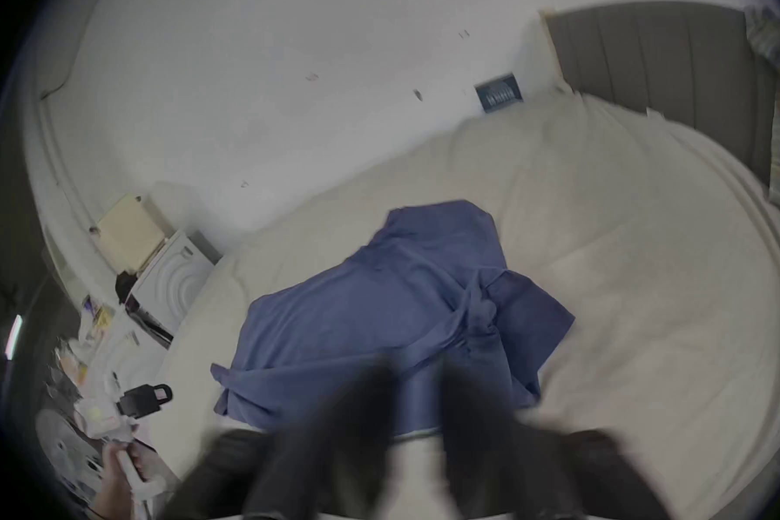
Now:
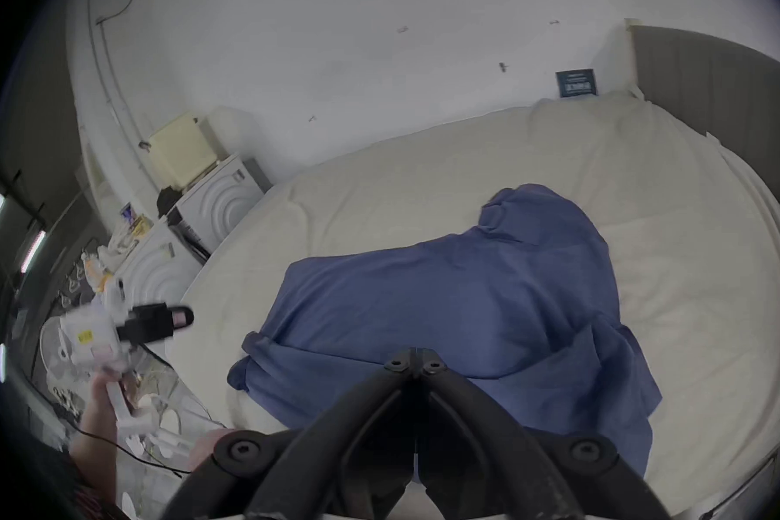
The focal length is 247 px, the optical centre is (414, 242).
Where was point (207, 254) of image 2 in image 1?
[170, 335]
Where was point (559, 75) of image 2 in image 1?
[478, 88]
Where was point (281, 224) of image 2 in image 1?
[227, 303]
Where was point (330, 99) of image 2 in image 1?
[257, 162]
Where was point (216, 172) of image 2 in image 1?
[165, 251]
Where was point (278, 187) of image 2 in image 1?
[226, 257]
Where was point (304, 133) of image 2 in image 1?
[240, 199]
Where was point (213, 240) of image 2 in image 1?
[173, 322]
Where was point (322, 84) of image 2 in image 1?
[247, 147]
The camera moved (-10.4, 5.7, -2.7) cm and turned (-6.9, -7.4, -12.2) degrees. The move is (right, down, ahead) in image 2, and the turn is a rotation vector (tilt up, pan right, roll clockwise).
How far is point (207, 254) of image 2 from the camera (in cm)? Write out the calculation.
Match in image 1: (170, 335)
Lens distortion: too large to triangulate
Depth by eye ≈ 109.5 cm
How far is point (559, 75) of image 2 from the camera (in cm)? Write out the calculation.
Match in image 1: (478, 88)
Lens distortion: too large to triangulate
Depth by eye ≈ 75.7 cm
